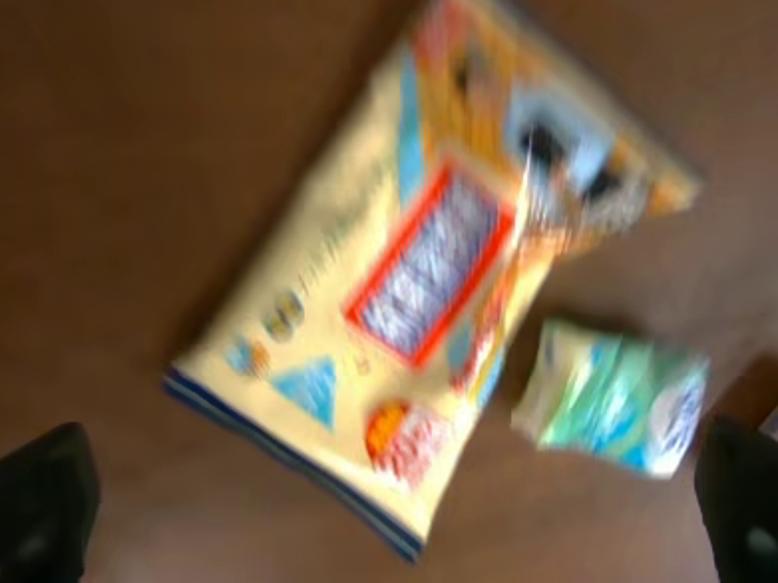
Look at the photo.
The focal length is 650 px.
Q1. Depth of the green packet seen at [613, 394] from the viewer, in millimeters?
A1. 285

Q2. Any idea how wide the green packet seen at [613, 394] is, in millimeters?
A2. 76

